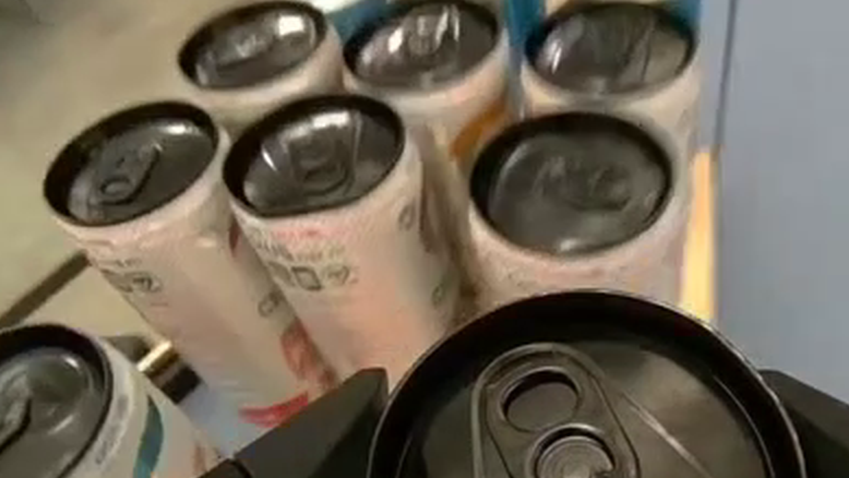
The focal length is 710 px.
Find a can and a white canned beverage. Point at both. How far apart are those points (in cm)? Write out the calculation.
Can: pixel (134, 186), depth ≈ 20.8 cm
White canned beverage: pixel (321, 166), depth ≈ 20.1 cm
Difference in the image plane ≈ 5.8 cm
Depth difference = 20.8 − 20.1 = 0.7 cm
Straight-line distance = √(difference in the image plane² + depth difference²) = √(5.8² + 0.7²) = 5.8 cm
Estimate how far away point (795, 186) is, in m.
0.46
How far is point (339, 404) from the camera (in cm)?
9.2
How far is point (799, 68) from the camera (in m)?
0.51
